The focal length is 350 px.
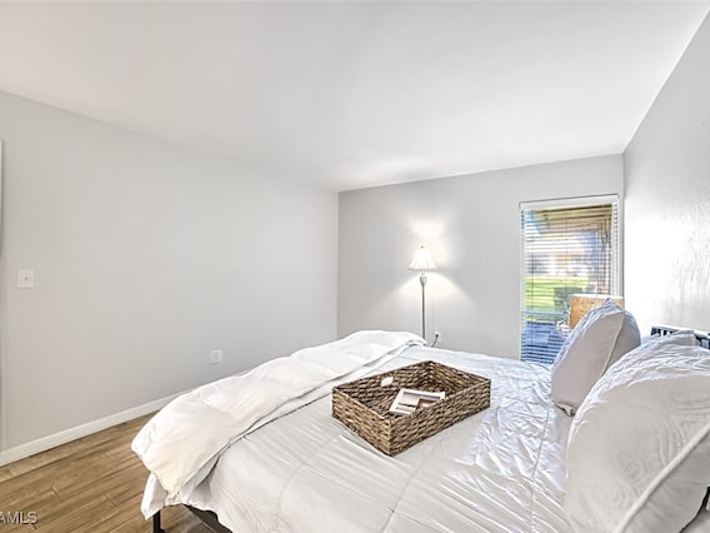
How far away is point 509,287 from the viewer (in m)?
3.71

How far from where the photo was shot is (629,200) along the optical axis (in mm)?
2950

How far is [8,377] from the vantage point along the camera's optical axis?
7.26ft

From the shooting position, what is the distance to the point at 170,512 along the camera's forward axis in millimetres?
1796

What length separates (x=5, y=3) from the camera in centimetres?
144

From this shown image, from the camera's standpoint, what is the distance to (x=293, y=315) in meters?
4.30

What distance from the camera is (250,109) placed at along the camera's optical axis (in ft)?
7.80

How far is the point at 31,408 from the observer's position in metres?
2.31

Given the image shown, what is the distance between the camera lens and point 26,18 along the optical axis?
60.1 inches

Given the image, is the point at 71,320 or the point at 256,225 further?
the point at 256,225

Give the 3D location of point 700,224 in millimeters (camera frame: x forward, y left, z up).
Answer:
(1496, -1458, 177)

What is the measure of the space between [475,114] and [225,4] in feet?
5.58

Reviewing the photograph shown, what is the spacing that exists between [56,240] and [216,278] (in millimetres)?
1277

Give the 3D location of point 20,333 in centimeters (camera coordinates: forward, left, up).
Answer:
(226, 218, -43)

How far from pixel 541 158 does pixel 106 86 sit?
3544 mm

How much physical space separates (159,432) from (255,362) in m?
2.42

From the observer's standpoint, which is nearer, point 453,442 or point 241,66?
point 453,442

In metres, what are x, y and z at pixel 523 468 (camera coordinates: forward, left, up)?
(1.14, -0.54, -0.65)

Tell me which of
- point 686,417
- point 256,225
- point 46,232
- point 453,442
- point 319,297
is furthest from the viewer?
point 319,297

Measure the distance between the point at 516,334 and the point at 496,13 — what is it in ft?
9.94

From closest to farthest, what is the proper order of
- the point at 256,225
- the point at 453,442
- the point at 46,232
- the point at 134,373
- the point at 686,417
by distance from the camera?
the point at 686,417 < the point at 453,442 < the point at 46,232 < the point at 134,373 < the point at 256,225

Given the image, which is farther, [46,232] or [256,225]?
[256,225]

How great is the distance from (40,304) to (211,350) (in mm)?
1394
